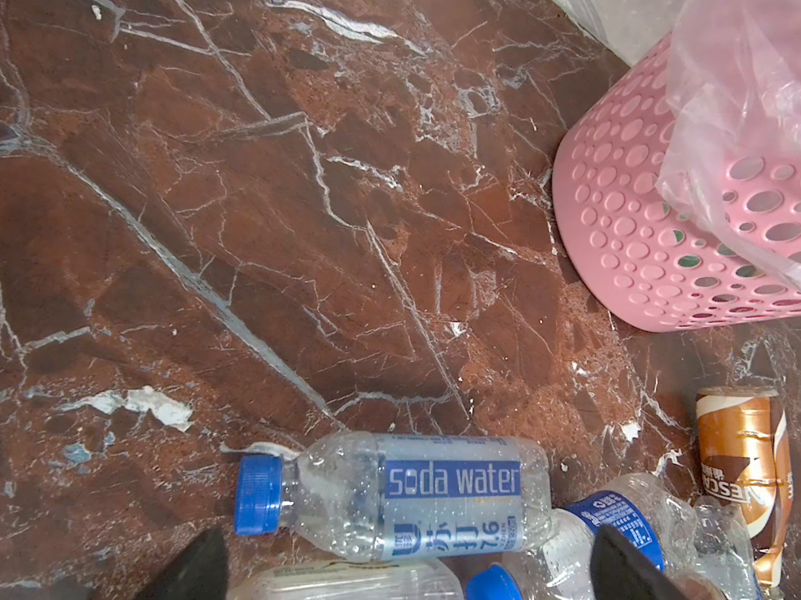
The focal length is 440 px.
Q1. Suppose the orange-brown bottle located at 744,447 is centered in the frame; which way should the camera turn to center the dark blue label located at 416,477 instead, left or right?
A1. left

Q2. If this photo were flipped vertically, which side of the orange-brown bottle located at 744,447 would the blue-labelled bottle located at 381,496 appear on, left or right?
A2. left

Q3. With only the camera's flash lighting them and equally reflective surfaces, which should I tell someone will look brighter, the dark blue label located at 416,477 or the orange-brown bottle located at 744,447?
A3. the dark blue label

